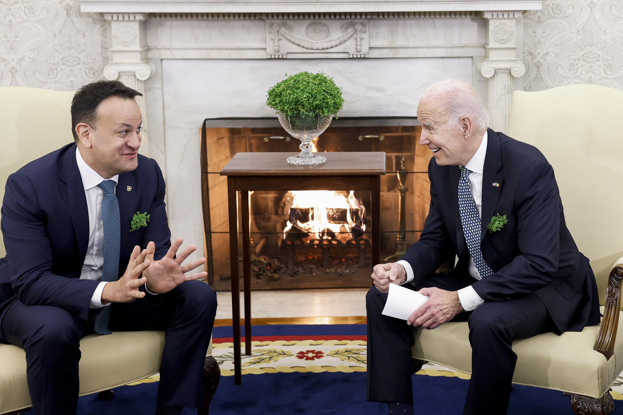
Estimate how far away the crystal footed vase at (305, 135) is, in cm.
239.5
